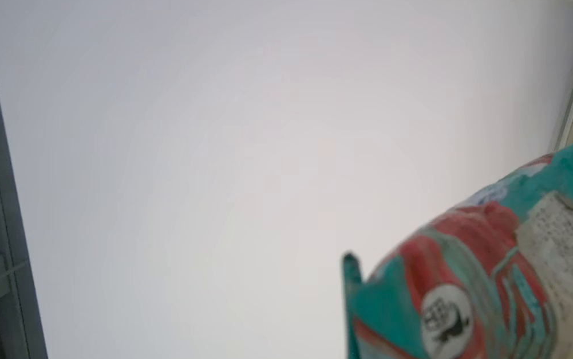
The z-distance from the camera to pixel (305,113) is 38.7 cm.
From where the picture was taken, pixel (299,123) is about 39.0 cm away.
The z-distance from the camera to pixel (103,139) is 43.9 cm.
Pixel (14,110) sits 45.5 cm from the camera.
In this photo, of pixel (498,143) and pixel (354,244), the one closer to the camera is pixel (498,143).
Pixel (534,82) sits 32.9 cm from the camera.
